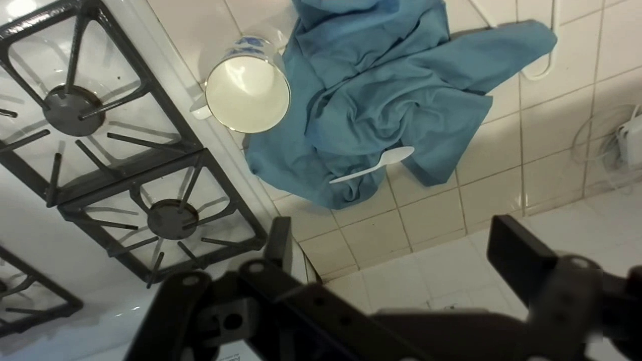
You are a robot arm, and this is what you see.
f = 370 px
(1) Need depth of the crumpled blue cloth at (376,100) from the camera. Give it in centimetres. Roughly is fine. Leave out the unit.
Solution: 46
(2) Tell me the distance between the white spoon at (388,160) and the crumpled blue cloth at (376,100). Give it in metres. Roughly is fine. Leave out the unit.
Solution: 0.11
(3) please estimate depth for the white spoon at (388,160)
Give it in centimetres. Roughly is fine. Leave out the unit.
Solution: 54
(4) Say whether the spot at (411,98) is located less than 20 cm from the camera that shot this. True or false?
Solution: false
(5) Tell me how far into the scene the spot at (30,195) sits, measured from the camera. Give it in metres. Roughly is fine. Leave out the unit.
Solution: 0.57
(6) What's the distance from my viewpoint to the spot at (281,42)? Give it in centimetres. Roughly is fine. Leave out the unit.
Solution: 46
